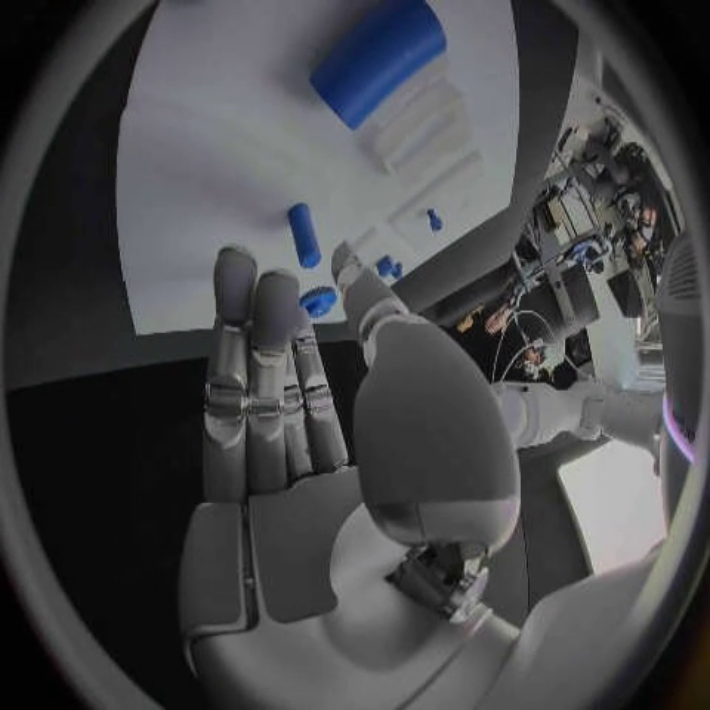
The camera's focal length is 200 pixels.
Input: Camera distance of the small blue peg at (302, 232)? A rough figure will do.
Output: 129 mm.
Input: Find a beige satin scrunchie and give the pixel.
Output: This image doesn't seem to have a beige satin scrunchie in it.
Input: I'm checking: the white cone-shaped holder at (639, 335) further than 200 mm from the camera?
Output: This image doesn't seem to have a white cone-shaped holder in it.
